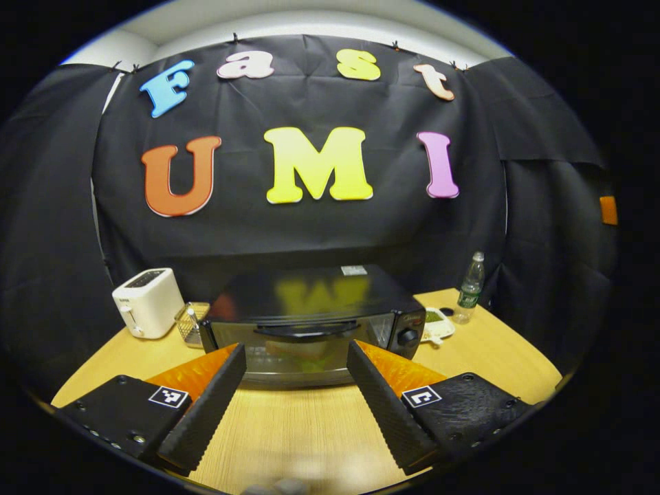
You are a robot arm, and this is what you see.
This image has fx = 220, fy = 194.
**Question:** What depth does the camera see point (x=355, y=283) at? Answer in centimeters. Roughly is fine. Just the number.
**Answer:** 36

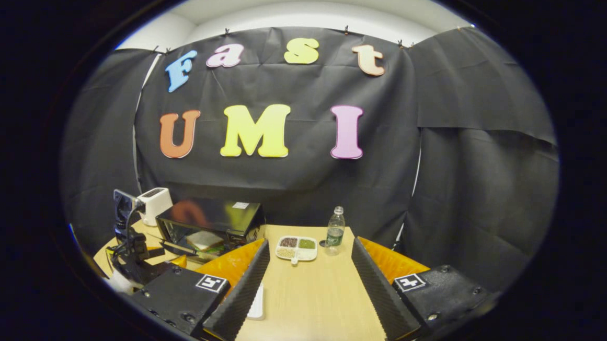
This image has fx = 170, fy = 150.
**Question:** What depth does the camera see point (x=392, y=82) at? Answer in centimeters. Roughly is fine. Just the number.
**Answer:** 66

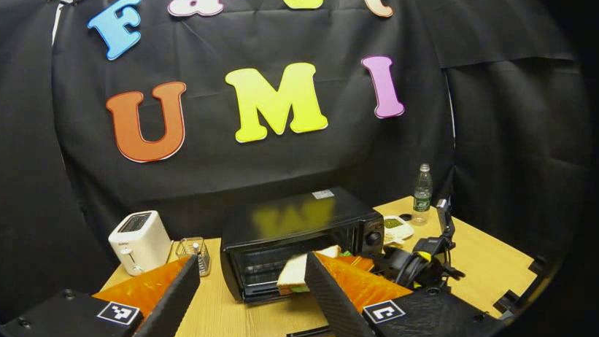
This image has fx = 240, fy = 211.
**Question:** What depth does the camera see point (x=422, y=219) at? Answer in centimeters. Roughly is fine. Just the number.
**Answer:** 63

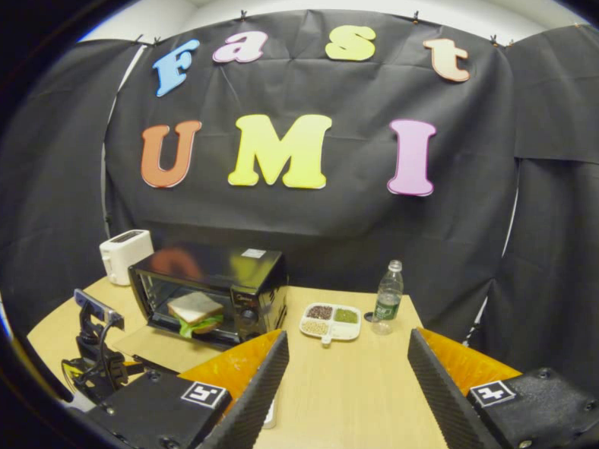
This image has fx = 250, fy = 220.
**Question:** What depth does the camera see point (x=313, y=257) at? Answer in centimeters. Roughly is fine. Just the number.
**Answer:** 78

